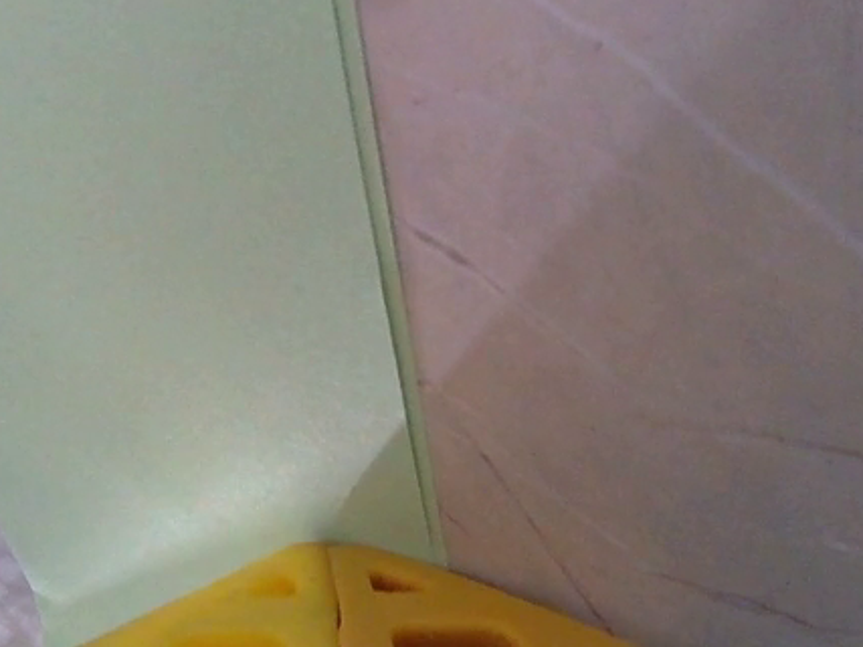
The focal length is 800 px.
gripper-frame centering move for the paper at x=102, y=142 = 2.5 centimetres to the left / 5.0 centimetres up.
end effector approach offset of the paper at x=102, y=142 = 1.0 centimetres.
